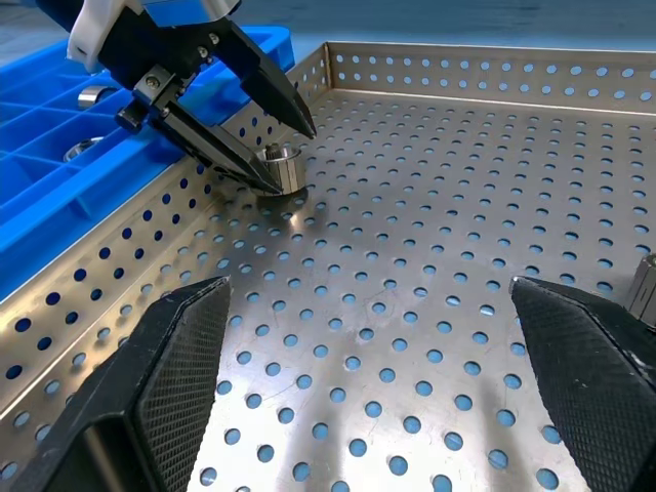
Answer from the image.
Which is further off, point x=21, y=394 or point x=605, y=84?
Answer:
point x=605, y=84
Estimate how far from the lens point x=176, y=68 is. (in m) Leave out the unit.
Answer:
0.21
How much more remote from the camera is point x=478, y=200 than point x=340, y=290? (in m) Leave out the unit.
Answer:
0.03
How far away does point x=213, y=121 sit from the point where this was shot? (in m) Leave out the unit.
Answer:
0.25
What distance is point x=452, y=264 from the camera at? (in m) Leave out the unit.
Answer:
0.20
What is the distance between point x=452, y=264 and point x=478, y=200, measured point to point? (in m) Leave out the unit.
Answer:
0.05
